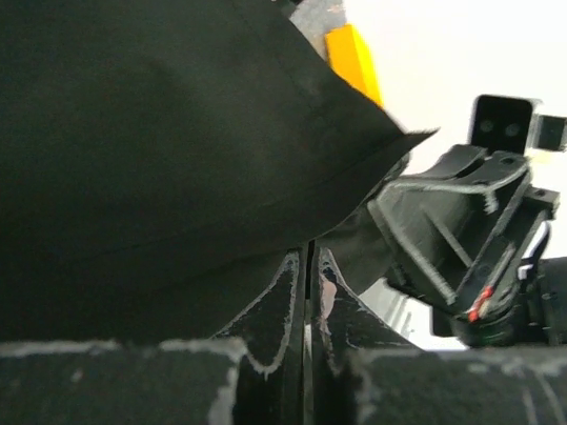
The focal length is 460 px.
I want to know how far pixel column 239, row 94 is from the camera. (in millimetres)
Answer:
247 mm
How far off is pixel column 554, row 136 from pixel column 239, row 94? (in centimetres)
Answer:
20.0 cm
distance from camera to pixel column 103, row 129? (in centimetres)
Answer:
20.8 cm
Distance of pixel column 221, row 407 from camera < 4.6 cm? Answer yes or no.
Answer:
yes
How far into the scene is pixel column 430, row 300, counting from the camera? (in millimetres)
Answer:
233 mm
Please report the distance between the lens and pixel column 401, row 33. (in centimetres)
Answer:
58.2 cm
